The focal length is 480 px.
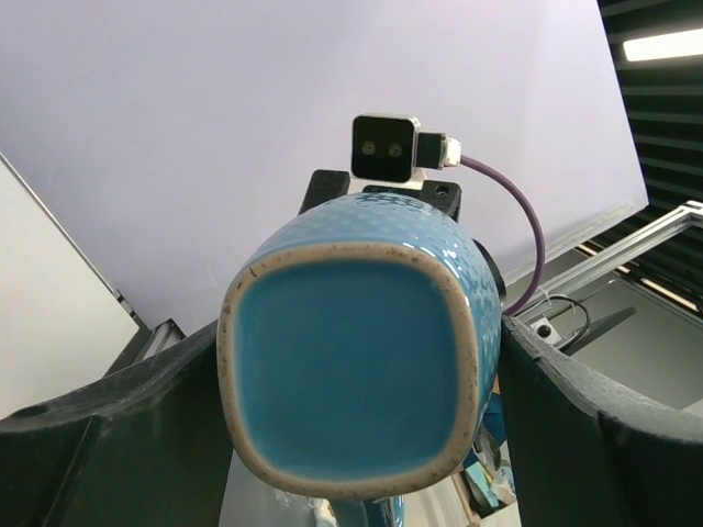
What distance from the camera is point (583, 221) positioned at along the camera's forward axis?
87.1 centimetres

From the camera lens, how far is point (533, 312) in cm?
83.5

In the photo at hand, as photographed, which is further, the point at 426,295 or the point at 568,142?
the point at 568,142

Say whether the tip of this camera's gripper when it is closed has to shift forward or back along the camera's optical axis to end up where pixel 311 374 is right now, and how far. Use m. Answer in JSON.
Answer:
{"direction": "back", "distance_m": 0.053}

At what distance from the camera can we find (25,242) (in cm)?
61.2

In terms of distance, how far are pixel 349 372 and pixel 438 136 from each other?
242 mm

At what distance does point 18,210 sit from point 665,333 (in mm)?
3648

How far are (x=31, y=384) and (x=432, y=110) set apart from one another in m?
0.653

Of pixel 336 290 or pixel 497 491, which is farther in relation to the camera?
pixel 497 491

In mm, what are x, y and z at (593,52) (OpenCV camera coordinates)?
(420, -367, 789)

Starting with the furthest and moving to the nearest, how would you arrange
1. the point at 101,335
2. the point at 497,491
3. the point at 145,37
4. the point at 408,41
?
the point at 497,491
the point at 408,41
the point at 145,37
the point at 101,335

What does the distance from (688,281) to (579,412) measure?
3.790 meters

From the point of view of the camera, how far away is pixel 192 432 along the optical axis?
10.3cm

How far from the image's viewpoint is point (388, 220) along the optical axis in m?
0.105

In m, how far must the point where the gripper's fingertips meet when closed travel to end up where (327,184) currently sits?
0.149

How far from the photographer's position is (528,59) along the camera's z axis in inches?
30.44

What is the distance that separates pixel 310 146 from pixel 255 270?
69.2cm

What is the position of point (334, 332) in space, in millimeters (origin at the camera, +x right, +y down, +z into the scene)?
(-3, 14, 95)

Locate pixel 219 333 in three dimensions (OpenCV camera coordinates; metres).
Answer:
(-0.026, 0.014, 0.098)

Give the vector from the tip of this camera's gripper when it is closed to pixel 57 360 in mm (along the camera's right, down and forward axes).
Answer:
(-333, 90, 403)

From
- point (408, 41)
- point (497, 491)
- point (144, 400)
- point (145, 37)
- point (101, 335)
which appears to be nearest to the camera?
point (144, 400)

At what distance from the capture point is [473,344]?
92 mm

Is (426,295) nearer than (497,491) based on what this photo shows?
Yes

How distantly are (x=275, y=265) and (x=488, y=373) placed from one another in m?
0.051

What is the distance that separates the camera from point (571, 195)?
852mm

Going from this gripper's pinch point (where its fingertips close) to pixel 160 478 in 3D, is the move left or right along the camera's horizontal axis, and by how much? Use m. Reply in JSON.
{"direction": "left", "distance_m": 0.042}

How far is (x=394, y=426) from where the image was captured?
95 mm
